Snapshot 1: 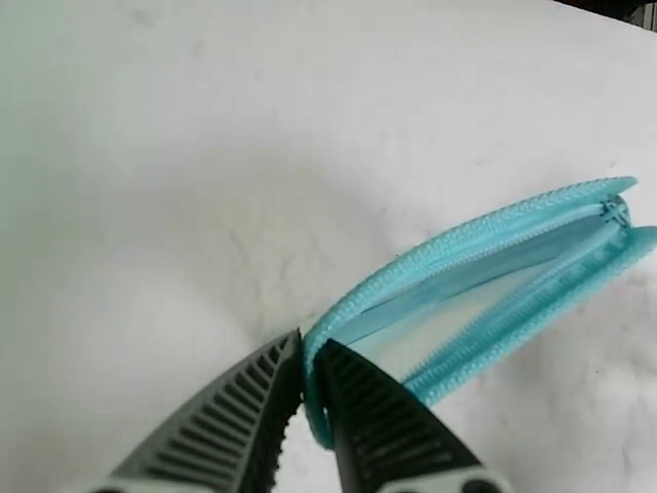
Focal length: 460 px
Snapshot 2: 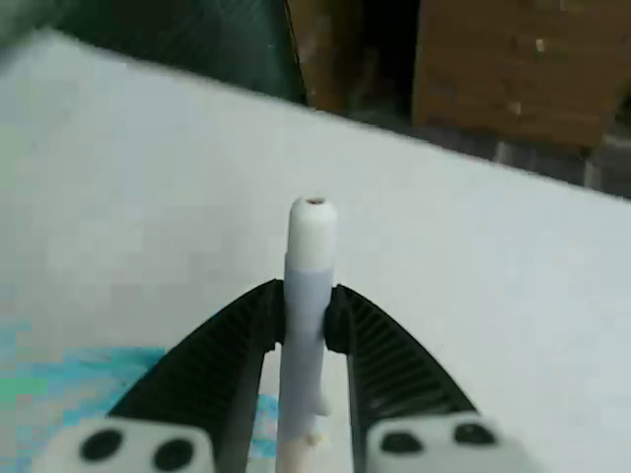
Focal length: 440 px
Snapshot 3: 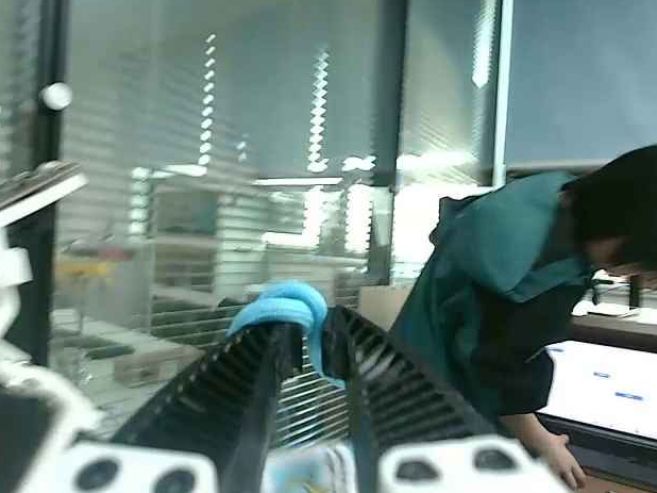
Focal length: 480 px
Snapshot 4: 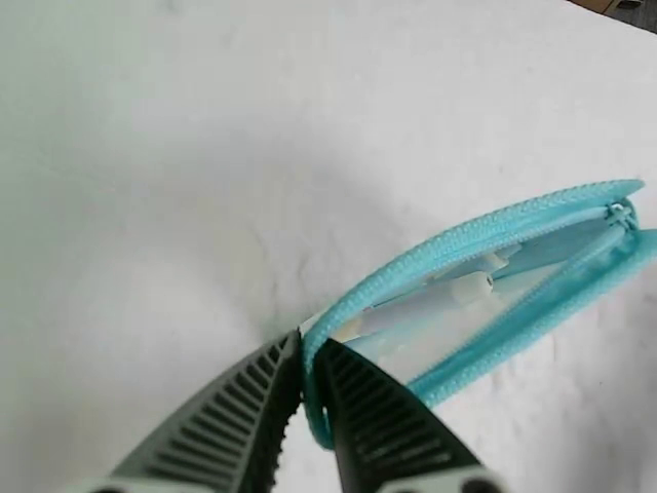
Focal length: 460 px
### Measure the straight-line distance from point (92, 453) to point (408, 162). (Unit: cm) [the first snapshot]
roughly 28.7 centimeters

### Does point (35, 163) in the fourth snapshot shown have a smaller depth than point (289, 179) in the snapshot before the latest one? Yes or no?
yes

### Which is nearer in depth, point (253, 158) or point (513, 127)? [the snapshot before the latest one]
point (253, 158)

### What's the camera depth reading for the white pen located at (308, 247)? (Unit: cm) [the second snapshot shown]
roughly 13.1 centimeters

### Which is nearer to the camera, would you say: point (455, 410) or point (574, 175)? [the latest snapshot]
point (455, 410)

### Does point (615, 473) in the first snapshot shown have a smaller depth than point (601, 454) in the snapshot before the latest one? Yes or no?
yes

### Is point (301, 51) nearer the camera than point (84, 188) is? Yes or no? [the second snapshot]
no

